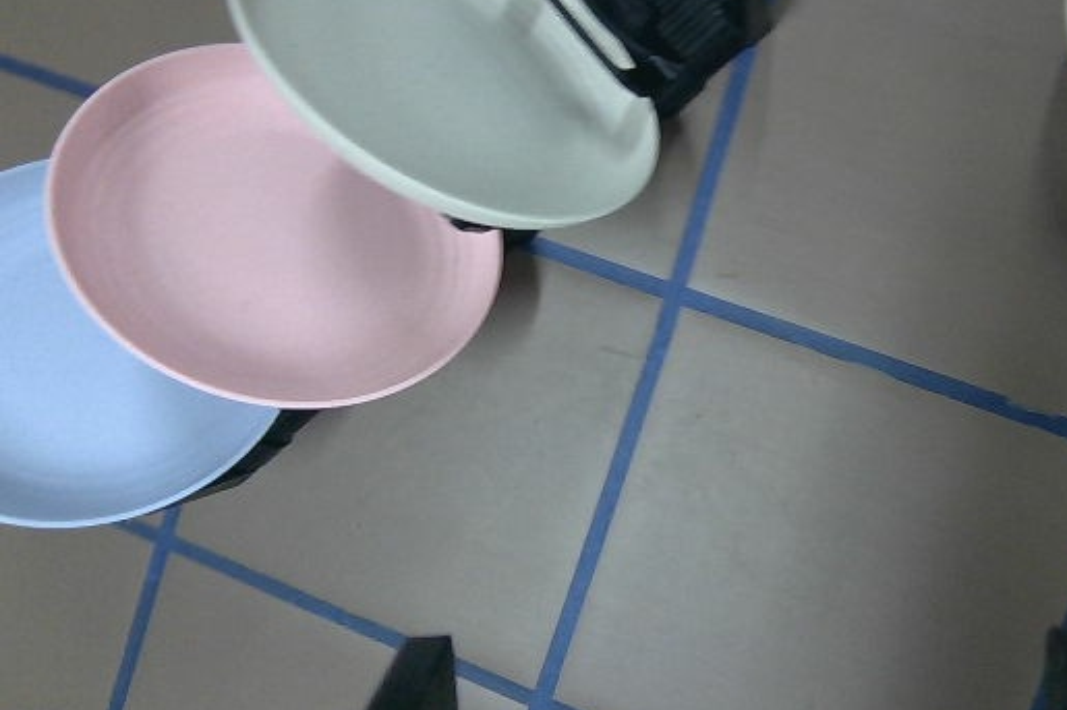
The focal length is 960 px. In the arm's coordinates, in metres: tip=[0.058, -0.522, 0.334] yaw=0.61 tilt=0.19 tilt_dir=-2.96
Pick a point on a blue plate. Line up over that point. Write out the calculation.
Blue plate: at (108, 439)
Where the gripper would land: (807, 397)
Gap right in the picture ≈ -0.349 m
Gap up in the picture ≈ -0.015 m
Picture right, in the arm's axes = (cos(yaw), sin(yaw)) = (cos(0.61), sin(0.61)) = (0.820, 0.573)
Picture up, in the arm's axes = (-sin(yaw), cos(yaw)) = (-0.573, 0.820)
Move = gap right × picture right + gap up × picture up = -0.349 × (0.820, 0.573) + (-0.015) × (-0.573, 0.820) = (-0.278, -0.212) m
New position = tip + move = (0.058, -0.522) + (-0.278, -0.212) = (-0.220, -0.734) m
Distance to move = √((-0.278)² + (-0.212)²) = 0.350 m
Already lined up (within 0.02 m)? 0.350 ≥ 0.02, so no
